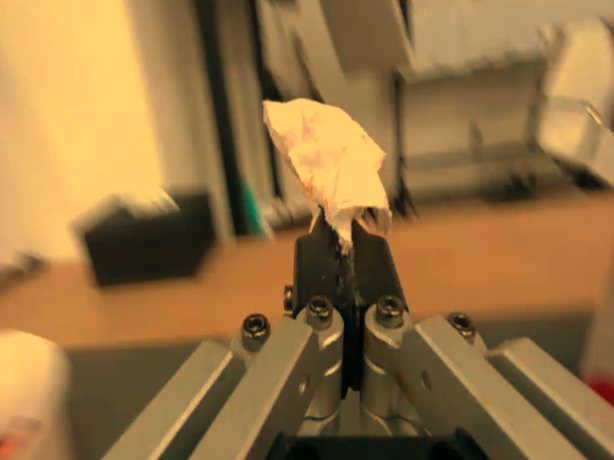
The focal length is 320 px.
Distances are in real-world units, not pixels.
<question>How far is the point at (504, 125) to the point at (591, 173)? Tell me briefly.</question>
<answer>~1.09 m</answer>
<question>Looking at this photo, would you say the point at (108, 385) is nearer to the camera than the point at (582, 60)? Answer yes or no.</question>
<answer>yes</answer>
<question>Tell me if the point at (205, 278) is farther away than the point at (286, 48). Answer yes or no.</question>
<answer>no</answer>
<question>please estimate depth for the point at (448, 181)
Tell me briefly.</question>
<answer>Approximately 2.74 m.</answer>
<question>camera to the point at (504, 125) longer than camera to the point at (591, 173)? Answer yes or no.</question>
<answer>yes</answer>
